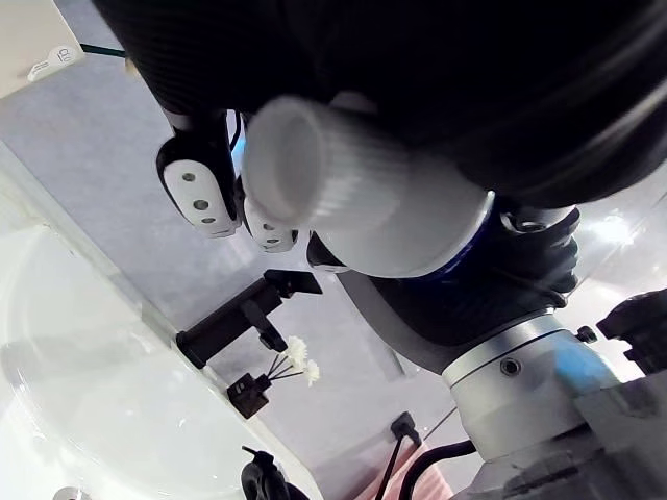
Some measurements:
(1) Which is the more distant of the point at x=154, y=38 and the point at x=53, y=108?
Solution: the point at x=53, y=108
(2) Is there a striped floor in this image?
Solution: no
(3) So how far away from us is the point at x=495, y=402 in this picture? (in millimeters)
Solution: about 93 millimetres
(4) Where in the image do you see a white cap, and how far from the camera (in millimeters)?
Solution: x=334, y=181, 54 millimetres
